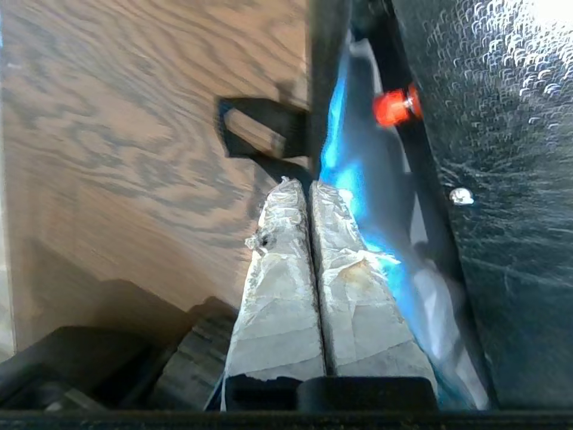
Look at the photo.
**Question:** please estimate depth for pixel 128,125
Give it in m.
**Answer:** ~0.403 metres

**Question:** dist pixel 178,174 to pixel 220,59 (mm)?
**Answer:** ~126 millimetres

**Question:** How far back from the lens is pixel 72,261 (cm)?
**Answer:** ~52.9 centimetres

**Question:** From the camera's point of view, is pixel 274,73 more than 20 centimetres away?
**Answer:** yep

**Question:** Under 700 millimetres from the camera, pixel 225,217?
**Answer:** yep

